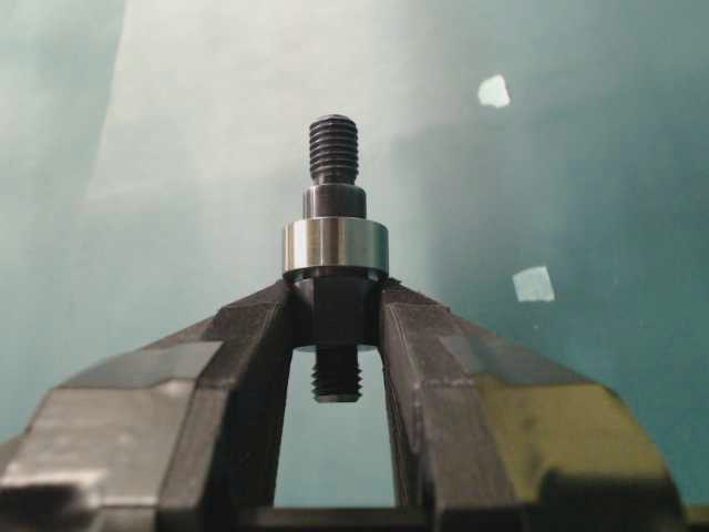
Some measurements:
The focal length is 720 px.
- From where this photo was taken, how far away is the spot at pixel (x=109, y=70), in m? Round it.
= 0.37
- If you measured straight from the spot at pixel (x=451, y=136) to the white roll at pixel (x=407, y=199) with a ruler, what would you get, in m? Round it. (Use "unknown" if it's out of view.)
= unknown
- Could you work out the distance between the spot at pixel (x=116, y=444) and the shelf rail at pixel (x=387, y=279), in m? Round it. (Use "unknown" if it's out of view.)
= unknown
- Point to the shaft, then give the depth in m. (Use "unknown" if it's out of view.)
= (x=335, y=166), 0.16 m
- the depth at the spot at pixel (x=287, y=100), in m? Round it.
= 0.32
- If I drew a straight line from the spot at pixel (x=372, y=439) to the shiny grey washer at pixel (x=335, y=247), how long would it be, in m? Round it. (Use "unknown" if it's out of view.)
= 0.09
